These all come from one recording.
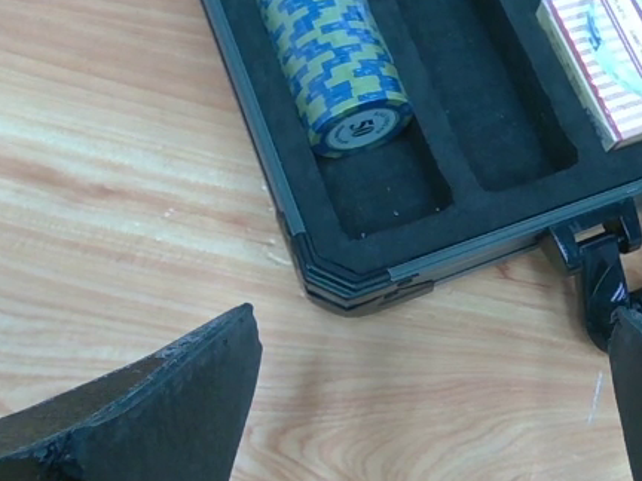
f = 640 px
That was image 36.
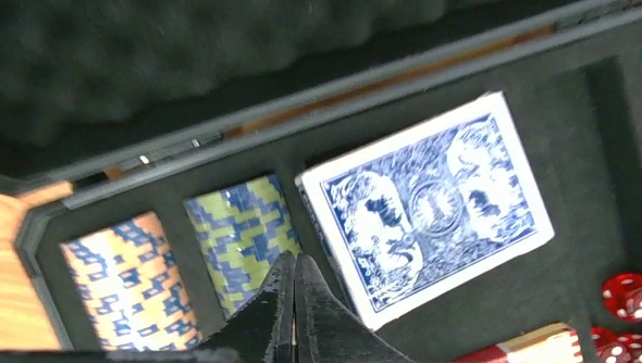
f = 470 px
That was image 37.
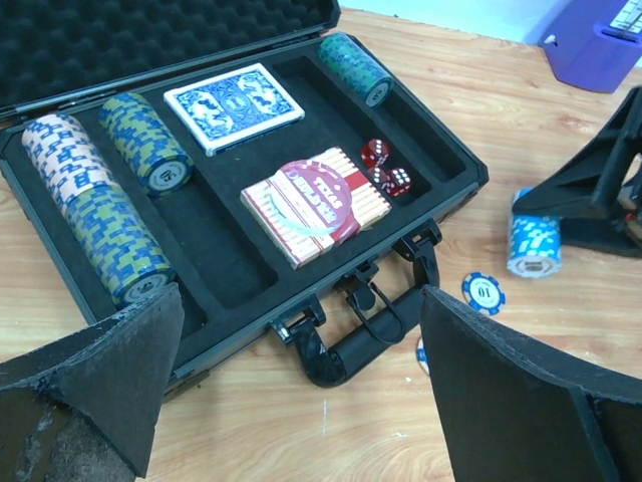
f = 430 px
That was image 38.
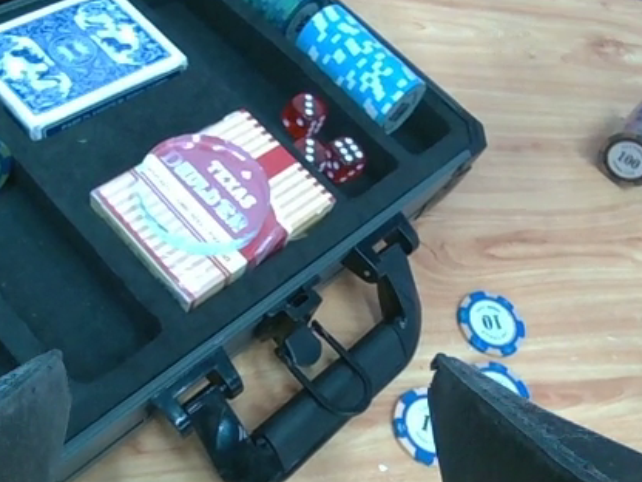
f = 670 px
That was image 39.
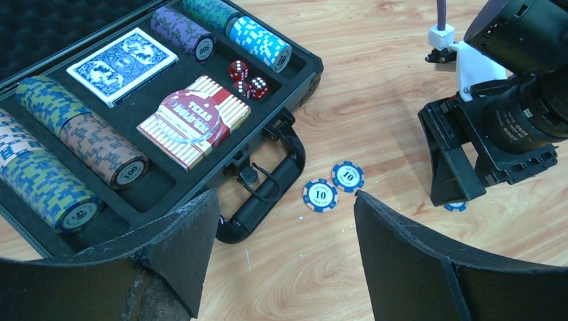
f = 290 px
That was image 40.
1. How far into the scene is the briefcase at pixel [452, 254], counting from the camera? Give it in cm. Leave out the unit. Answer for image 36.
21.7
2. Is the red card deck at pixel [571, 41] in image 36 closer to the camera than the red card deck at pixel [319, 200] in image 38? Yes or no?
yes
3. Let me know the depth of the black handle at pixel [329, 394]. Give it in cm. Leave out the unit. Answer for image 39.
29.9
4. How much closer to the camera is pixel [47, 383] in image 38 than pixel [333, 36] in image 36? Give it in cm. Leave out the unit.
15.7
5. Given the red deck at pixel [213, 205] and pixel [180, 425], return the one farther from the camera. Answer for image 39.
red deck at pixel [213, 205]
